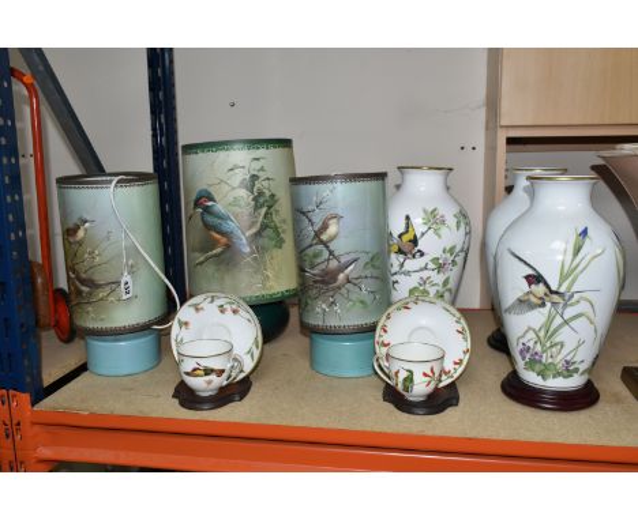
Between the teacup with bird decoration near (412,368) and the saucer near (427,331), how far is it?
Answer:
About 0.12 m.
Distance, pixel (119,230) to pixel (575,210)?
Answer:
Around 0.66 m, point to point.
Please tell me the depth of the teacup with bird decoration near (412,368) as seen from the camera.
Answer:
The depth is 1.22 m.
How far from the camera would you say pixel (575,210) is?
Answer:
Somewhere near 1.21 m.
